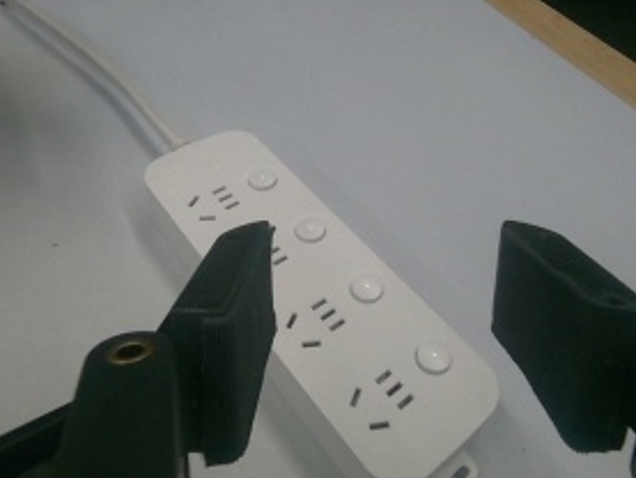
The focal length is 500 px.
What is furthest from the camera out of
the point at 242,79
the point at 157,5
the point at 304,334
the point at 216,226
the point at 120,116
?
the point at 157,5

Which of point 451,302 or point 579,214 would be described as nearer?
point 451,302

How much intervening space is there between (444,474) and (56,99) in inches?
12.99

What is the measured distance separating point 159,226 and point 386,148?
0.512ft

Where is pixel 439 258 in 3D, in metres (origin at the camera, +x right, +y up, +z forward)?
(0.069, -0.011, 0.279)

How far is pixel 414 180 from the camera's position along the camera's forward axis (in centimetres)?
31.6

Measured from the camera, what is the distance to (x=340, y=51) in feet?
1.332

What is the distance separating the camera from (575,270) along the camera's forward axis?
7.8 cm

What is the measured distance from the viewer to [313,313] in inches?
8.46

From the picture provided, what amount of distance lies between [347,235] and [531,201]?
139 mm

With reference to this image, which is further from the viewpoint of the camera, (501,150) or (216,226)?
(501,150)

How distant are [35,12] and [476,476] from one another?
43.8 cm

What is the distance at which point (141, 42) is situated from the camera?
39.3 cm

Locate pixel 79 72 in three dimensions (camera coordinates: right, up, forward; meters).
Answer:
(-0.173, 0.121, 0.361)

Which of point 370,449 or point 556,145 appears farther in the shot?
point 556,145

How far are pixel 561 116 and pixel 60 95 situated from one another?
0.360 metres

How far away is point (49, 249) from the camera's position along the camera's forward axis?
265 mm

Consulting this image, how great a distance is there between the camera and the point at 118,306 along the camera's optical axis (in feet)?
0.809

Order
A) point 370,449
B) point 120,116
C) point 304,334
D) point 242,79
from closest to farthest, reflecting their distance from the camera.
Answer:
point 370,449 < point 304,334 < point 120,116 < point 242,79

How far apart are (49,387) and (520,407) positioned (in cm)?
21.0

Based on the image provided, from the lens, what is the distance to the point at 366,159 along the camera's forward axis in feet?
1.069

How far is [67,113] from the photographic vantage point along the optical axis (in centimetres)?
33.4

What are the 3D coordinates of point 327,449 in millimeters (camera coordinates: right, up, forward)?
(4, -84, 202)
